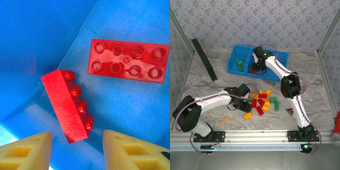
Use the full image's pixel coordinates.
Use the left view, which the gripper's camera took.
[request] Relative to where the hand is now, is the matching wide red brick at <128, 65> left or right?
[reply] Hmm, right.
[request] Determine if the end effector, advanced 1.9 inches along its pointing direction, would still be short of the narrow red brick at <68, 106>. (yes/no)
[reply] no
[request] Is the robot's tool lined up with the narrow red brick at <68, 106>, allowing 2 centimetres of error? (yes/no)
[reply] yes
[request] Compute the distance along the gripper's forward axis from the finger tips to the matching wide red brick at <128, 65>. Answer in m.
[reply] Around 0.043 metres forward.
